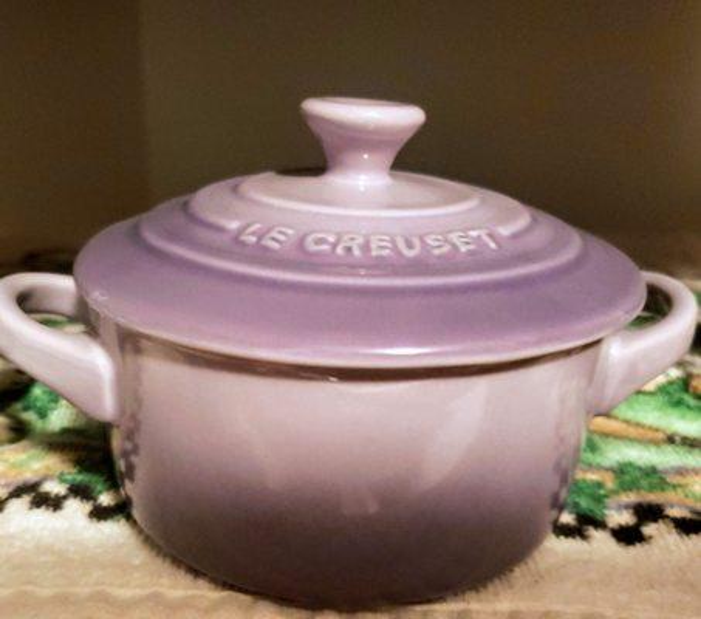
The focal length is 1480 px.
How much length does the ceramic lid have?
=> 10.3 centimetres
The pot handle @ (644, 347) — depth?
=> 30.0 centimetres
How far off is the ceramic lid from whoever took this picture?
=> 27.1 centimetres
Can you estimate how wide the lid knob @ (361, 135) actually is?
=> 2.0 centimetres
